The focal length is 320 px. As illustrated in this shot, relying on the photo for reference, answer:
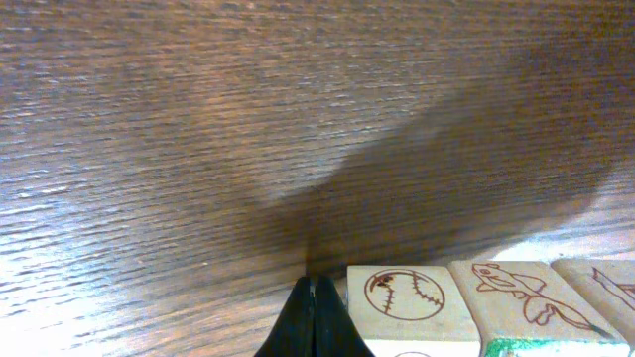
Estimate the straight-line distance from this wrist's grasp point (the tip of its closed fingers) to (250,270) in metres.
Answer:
0.020

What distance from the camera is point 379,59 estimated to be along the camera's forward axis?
83 millimetres

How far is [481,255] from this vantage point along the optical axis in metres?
0.116

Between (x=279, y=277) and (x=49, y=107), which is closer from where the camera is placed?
(x=49, y=107)

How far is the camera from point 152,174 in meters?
0.078

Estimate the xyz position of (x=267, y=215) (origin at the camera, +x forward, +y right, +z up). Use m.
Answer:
(0.090, -0.014, -0.010)

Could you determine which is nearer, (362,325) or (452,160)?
(362,325)

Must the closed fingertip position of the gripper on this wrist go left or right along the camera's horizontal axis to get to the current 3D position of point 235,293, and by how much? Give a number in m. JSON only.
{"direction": "left", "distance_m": 0.024}

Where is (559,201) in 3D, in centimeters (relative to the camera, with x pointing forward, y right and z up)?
(11.8, 8.9, -0.8)

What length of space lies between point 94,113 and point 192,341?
7.0 centimetres

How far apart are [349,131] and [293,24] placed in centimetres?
3.0

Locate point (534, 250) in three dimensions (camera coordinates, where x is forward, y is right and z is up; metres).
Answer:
(0.123, 0.083, -0.027)

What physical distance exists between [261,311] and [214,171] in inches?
1.88

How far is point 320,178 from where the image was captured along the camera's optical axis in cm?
9.0

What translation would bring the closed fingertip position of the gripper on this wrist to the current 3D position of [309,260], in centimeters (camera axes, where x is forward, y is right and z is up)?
(0.3, -0.2, 0.9)

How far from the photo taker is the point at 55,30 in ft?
0.211

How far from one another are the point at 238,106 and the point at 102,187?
0.124 ft

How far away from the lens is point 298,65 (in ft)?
0.258

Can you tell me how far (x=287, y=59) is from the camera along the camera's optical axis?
3.05 inches

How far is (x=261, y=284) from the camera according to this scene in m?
0.097

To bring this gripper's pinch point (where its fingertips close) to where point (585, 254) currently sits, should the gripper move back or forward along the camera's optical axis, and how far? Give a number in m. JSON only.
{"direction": "forward", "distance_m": 0.037}

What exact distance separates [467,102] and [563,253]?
3.28 inches

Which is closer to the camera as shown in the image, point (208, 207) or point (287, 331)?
point (287, 331)

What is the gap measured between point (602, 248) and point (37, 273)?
0.197 m

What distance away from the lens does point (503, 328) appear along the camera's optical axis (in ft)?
0.246
